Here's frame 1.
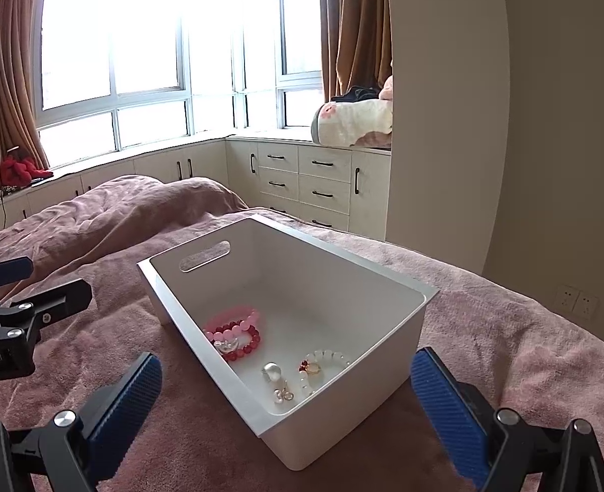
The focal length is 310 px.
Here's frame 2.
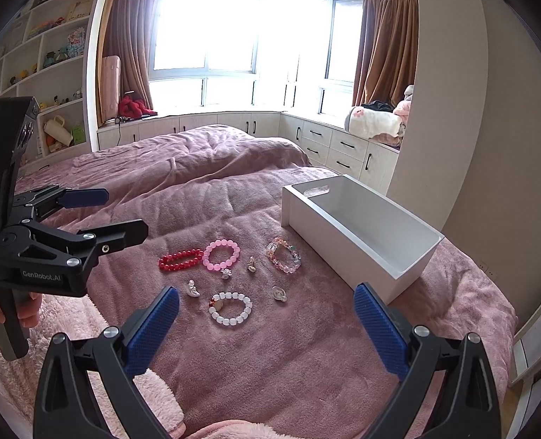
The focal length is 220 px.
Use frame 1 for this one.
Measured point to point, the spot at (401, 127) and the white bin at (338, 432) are 92.7 cm apart.
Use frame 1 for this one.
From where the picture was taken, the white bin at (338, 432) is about 21.6 cm away.
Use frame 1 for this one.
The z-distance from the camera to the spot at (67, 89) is 159.1 cm.
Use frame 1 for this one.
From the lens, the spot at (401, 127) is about 91.5 cm away.
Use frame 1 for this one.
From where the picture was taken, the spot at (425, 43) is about 73.6 cm away.
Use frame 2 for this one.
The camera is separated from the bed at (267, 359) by 23.7 cm.
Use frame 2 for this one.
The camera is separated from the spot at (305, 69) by 237.5 cm.
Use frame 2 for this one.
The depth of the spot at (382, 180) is 141.1 cm.
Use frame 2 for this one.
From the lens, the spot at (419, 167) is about 88.0 cm away.
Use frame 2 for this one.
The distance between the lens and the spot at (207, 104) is 222.3 cm.
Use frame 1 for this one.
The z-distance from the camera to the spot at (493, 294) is 38.4 cm.
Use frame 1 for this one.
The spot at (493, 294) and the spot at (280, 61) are 250.9 cm apart.
